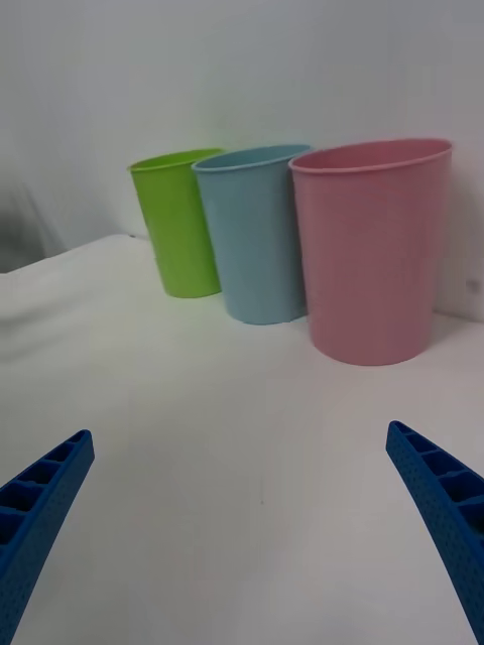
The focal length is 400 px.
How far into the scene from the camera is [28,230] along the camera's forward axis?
1.880m

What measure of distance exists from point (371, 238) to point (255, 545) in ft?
0.954

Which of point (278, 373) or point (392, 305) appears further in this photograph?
point (278, 373)

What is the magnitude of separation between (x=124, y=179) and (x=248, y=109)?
0.489 m

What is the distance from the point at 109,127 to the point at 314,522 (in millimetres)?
957

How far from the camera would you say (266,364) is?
497 millimetres

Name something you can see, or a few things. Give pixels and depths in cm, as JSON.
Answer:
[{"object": "lime green cup", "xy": [180, 223], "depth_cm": 62.0}, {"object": "pink bin", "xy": [374, 253], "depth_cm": 39.3}, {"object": "light blue bin", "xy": [253, 233], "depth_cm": 50.7}]

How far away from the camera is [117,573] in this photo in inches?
11.57

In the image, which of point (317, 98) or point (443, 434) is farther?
point (317, 98)

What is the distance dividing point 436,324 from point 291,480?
0.307m

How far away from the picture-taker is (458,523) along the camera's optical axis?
89 mm

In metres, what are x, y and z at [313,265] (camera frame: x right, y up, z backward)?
(0.085, 0.068, -0.449)

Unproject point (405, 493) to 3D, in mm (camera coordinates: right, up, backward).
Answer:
(135, -135, -317)

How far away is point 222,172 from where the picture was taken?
0.475 m

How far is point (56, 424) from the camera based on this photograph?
17.87 inches

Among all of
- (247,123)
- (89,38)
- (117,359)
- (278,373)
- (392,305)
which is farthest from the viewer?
(89,38)

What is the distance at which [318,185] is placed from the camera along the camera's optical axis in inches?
15.19

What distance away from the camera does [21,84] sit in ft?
3.851
